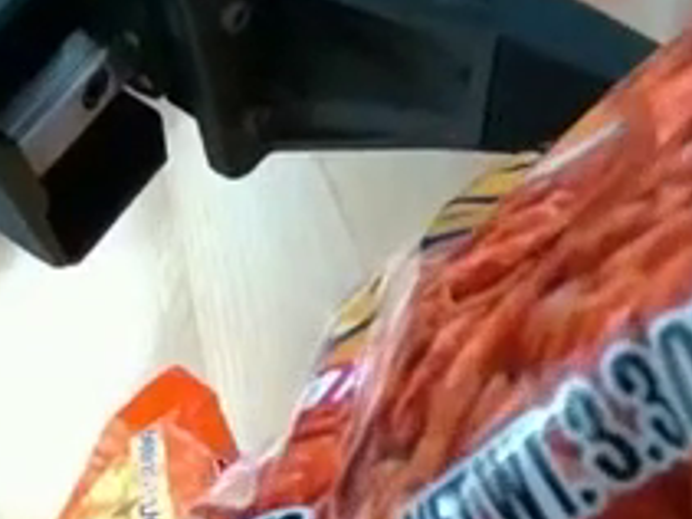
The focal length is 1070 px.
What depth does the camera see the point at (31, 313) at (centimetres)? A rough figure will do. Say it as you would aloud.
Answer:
thirty-three centimetres
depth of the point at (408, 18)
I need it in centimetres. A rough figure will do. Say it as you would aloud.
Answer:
fourteen centimetres
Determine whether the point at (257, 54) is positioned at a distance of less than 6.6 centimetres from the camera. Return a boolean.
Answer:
false
